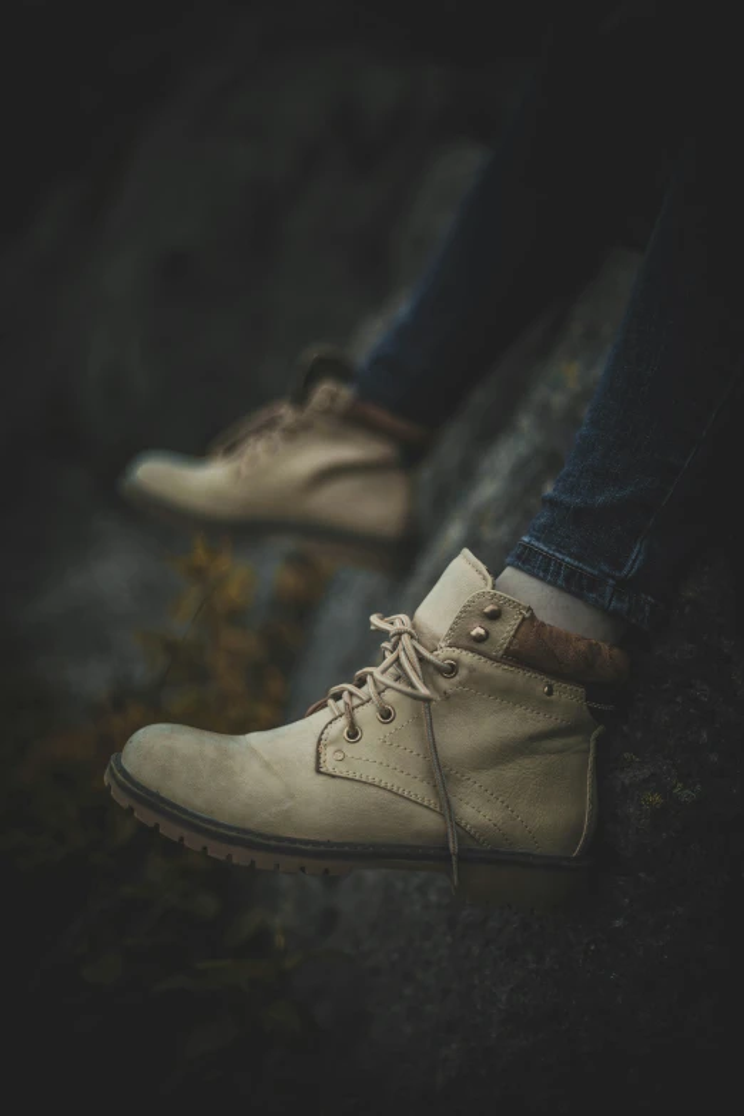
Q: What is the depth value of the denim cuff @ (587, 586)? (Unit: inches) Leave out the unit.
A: 18.4
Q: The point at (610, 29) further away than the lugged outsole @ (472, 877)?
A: Yes.
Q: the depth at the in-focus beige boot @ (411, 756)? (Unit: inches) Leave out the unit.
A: 19.3
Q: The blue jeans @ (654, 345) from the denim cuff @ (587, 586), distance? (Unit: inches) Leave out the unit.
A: 5.4
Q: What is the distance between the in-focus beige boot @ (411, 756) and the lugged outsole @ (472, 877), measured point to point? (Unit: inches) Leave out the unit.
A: 3.0
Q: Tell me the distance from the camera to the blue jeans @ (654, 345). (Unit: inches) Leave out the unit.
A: 18.4
